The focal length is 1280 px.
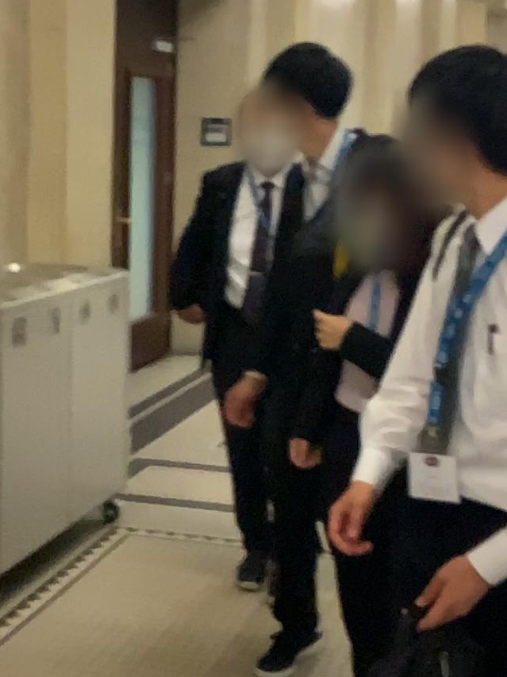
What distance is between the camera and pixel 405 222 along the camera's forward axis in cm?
260

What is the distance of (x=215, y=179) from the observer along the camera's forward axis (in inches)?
172

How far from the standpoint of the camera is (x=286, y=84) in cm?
335

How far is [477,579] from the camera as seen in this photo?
6.70 ft

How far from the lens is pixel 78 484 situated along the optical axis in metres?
4.95

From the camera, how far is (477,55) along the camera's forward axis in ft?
6.79

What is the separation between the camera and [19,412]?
4.27 m

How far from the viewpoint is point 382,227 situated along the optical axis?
2.74 metres

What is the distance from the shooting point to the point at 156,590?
438 cm
